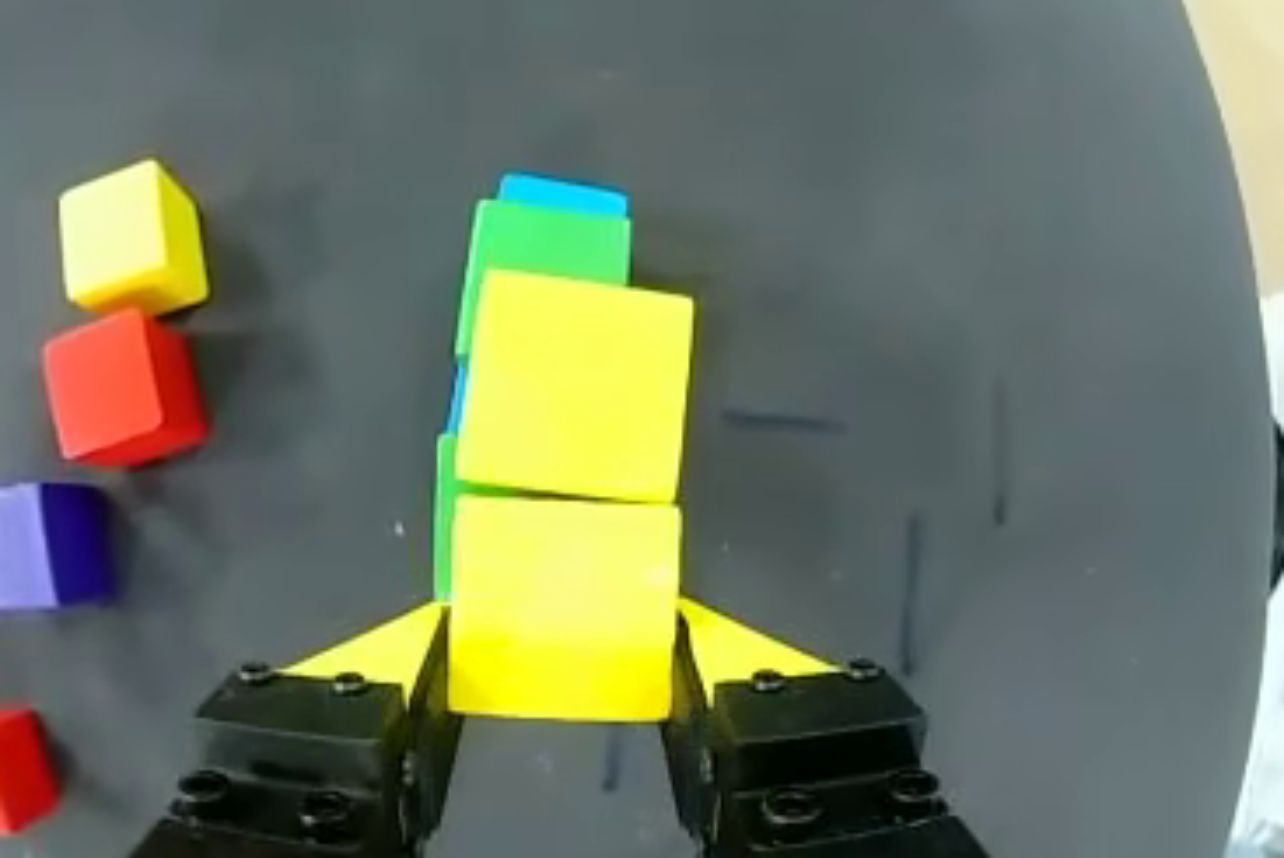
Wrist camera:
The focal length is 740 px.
**Question:** Would the placed yellow cube @ (575, 411) go between two walls 0.04 meters apart?
**Answer:** Yep.

**Question:** What's the distance from my viewpoint to the purple cube @ (40, 541)?
**Answer:** 0.134 meters.

**Question:** Guess how far the placed yellow cube @ (575, 411) is from the lens.
**Answer:** 0.098 meters.

**Question:** What's the spatial distance between the purple cube @ (40, 541) and the red cube @ (124, 383)?
**Answer:** 0.044 meters.

